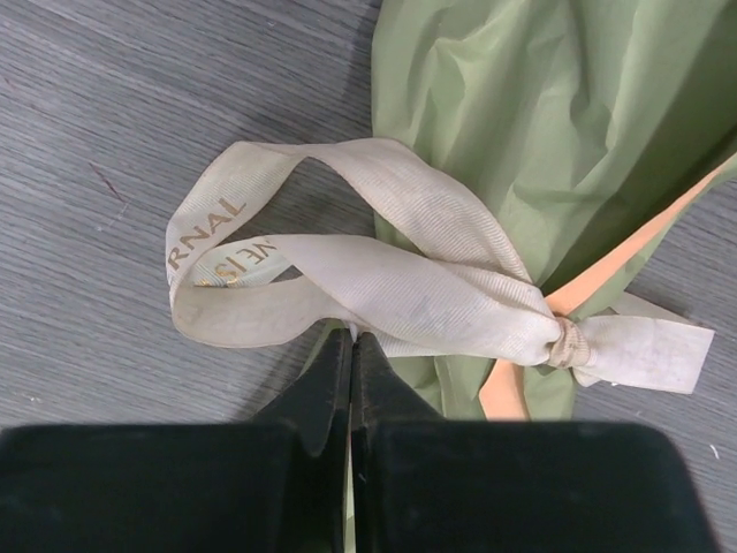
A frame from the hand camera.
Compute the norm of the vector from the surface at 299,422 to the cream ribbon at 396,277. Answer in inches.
2.6

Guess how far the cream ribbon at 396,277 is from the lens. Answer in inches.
5.4

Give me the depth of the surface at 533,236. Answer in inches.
5.6

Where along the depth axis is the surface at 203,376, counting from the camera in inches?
8.1

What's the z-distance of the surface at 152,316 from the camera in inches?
7.8

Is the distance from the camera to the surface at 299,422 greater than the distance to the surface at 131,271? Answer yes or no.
No

